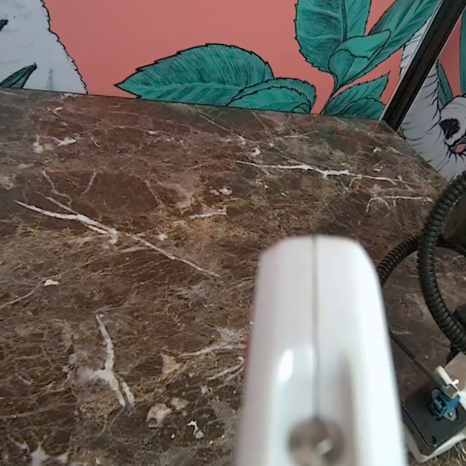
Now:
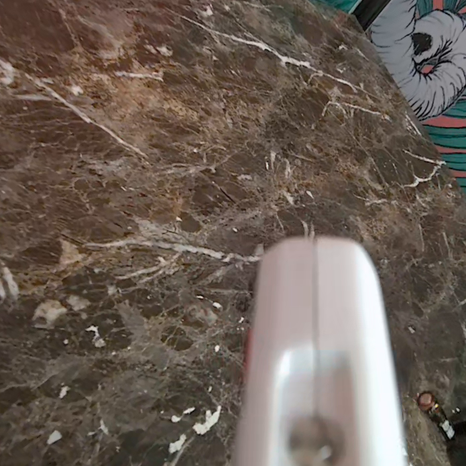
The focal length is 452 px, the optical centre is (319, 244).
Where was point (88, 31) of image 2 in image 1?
[167, 190]
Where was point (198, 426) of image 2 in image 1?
out of view
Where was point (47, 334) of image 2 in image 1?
[158, 431]
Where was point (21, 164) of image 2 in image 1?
[127, 301]
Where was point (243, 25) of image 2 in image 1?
[286, 155]
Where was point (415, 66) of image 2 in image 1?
[449, 148]
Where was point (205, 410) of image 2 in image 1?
out of view
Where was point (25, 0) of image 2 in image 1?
[120, 180]
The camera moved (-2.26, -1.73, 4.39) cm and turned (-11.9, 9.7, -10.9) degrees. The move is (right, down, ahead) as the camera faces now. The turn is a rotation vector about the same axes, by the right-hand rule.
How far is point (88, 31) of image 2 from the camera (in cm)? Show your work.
Match in image 1: (167, 190)
Lens distortion: small, but non-square pixels can throw off triangulation
Depth by eye ≈ 35.6 cm
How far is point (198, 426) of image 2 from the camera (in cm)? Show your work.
Match in image 1: out of view, so can't triangulate
Depth by eye ≈ 25.8 cm
